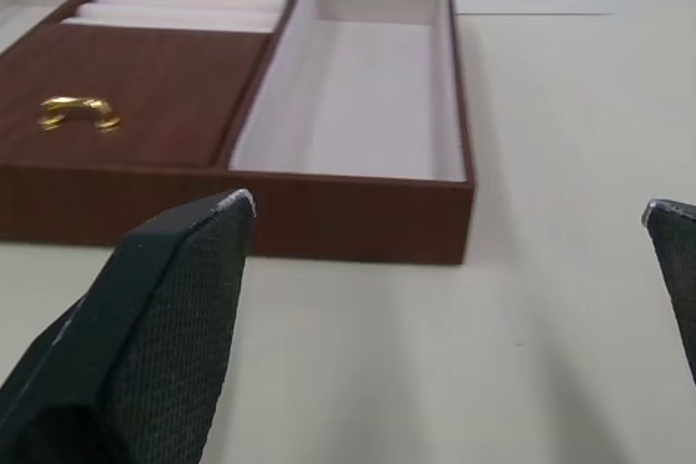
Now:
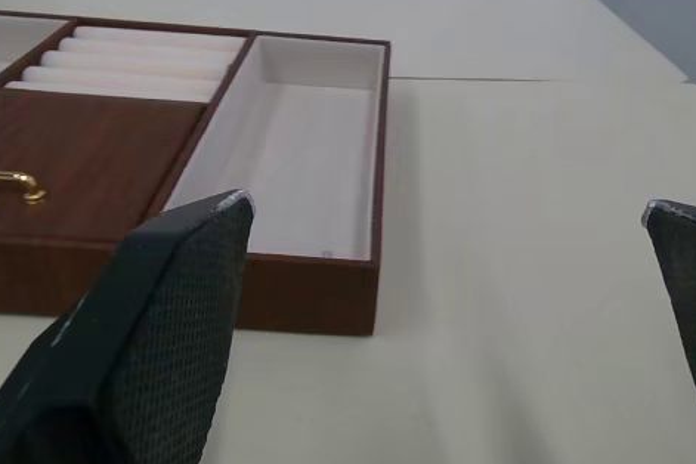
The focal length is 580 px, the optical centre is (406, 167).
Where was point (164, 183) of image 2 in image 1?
[239, 109]
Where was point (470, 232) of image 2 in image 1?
[553, 163]
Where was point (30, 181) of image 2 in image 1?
[103, 107]
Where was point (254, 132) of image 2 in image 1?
[315, 68]
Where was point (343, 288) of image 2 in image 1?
[436, 212]
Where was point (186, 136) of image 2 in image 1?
[255, 64]
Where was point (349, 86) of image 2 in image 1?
[408, 22]
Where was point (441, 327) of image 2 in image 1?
[535, 256]
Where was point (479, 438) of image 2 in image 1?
[590, 366]
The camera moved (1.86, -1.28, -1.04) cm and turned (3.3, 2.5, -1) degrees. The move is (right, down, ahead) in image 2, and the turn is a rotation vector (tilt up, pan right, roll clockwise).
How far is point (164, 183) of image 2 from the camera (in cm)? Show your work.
Same point in image 1: (239, 109)
Lens distortion: small
Corrected for the turn = (239, 109) rotated by (-3.3, -2.5, 1) degrees = (213, 139)
Parallax in x = 213 − 164 = 49 px
Pixels from centre = 213 − 406 = -193 px
Depth = (focal length × move right − pixels from centre × move ahead) ÷ parallax = (580 × 1.86 − (-193) × (-1.04)) ÷ 49 = (1078.8 − 200.72) ÷ 49 = 878.08 ÷ 49 = 17.9 cm
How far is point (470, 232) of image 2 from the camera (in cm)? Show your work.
Same point in image 1: (553, 163)
Lens distortion: small
Corrected for the turn = (553, 163) rotated by (-3.3, -2.5, 1) degrees = (526, 199)
Parallax in x = 526 − 470 = 56 px
Pixels from centre = 526 − 406 = 120 px
Depth = (focal length × move right − pixels from centre × move ahead) ÷ parallax = (580 × 1.86 − 120 × (-1.04)) ÷ 56 = (1078.8 − (-124.8)) ÷ 56 = 1203.6 ÷ 56 = 21.5 cm
